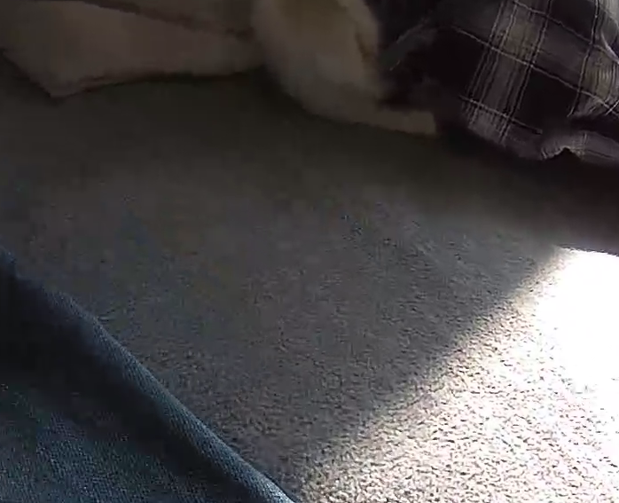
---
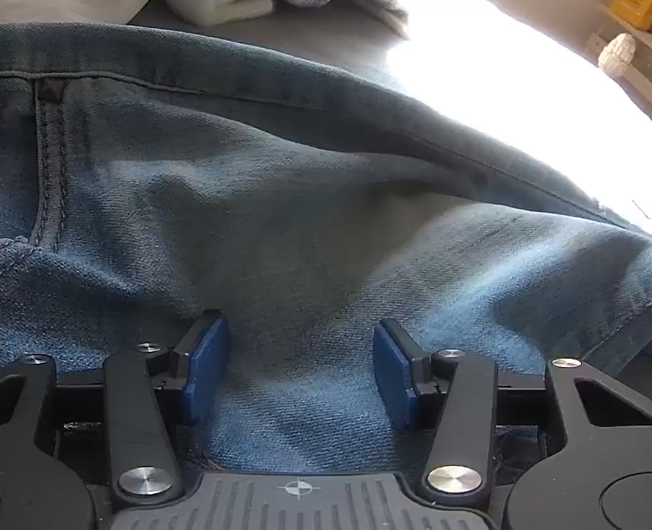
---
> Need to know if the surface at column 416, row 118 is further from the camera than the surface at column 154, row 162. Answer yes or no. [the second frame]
Yes.
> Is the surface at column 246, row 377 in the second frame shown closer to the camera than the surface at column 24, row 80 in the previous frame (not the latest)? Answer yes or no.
Yes.
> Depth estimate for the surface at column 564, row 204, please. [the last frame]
About 22.9 centimeters.
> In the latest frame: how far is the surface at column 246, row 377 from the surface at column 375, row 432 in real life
About 3.9 centimeters.
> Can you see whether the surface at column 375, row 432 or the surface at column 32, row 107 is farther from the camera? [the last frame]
The surface at column 32, row 107.
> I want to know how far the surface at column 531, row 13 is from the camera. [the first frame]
About 33.6 centimeters.
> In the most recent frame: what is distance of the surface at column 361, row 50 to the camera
About 37.7 centimeters.
